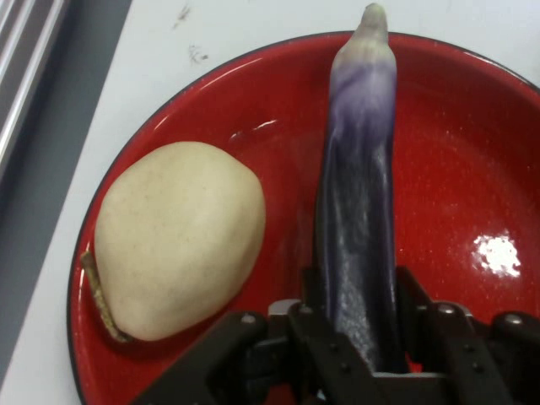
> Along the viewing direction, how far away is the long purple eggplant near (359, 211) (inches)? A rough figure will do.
7 in.
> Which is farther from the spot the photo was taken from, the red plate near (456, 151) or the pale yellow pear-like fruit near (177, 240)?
The red plate.
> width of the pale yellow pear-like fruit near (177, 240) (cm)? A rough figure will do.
8 cm.
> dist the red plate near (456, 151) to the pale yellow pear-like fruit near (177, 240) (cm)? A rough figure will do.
15 cm.
